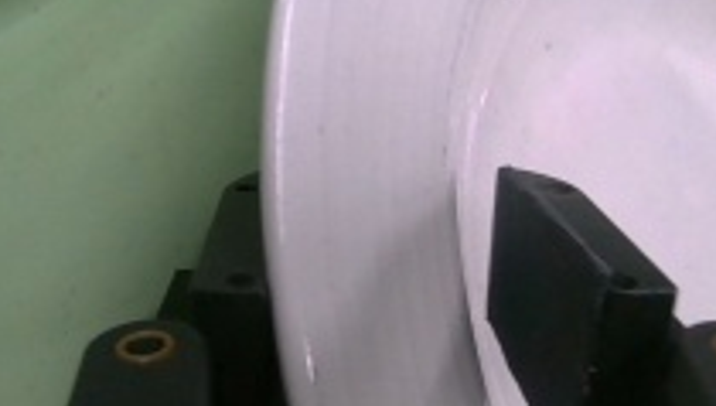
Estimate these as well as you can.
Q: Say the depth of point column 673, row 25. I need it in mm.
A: Roughly 163 mm
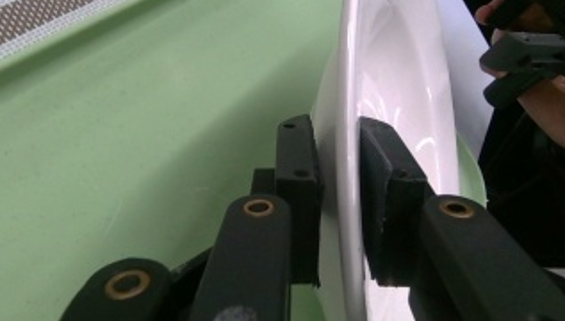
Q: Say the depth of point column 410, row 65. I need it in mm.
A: Roughly 192 mm
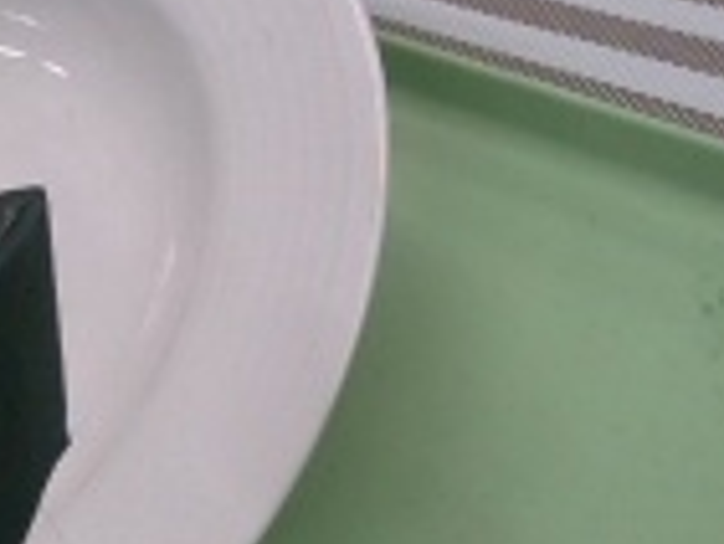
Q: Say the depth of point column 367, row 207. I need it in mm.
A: Roughly 169 mm
